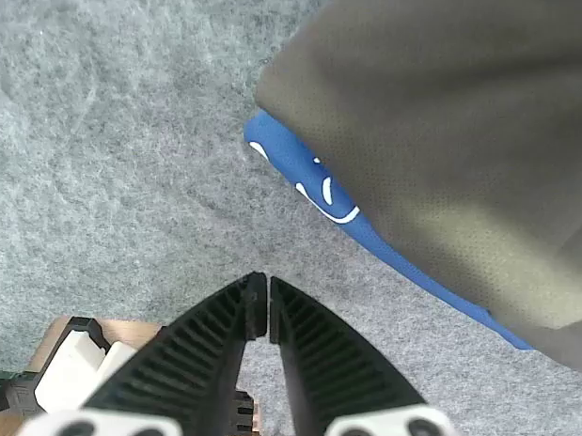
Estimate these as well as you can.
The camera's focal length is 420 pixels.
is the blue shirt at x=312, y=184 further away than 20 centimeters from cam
No.
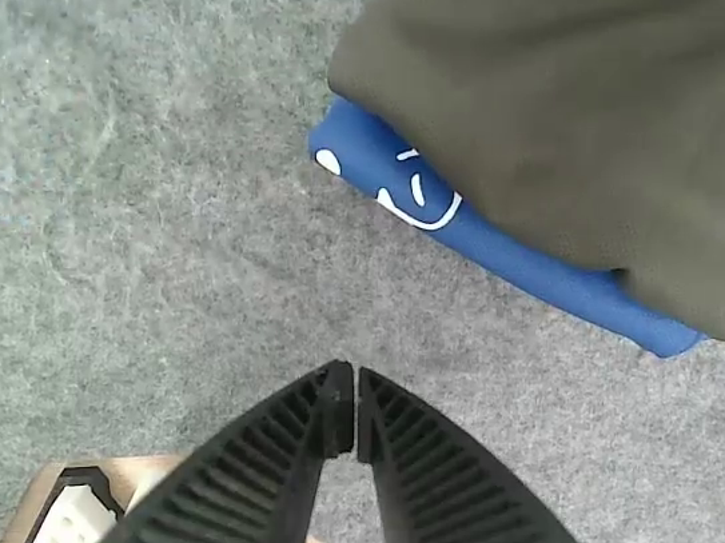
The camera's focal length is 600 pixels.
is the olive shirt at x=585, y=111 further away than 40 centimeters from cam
No.
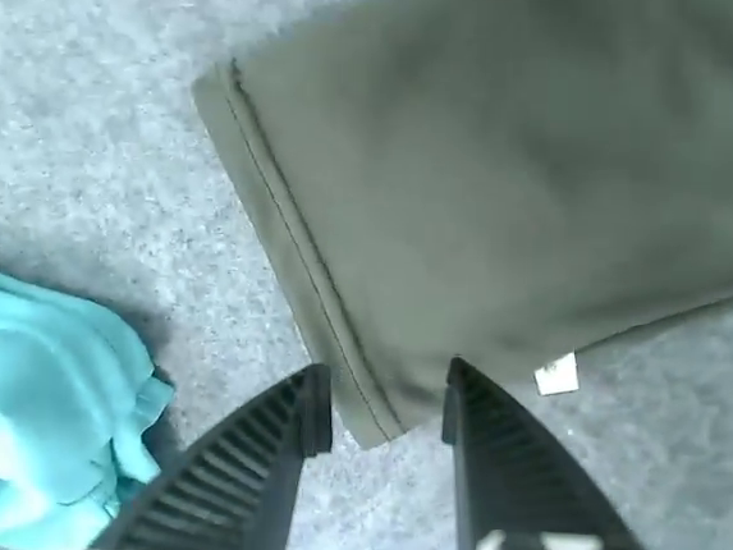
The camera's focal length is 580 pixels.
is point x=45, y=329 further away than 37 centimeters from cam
No.
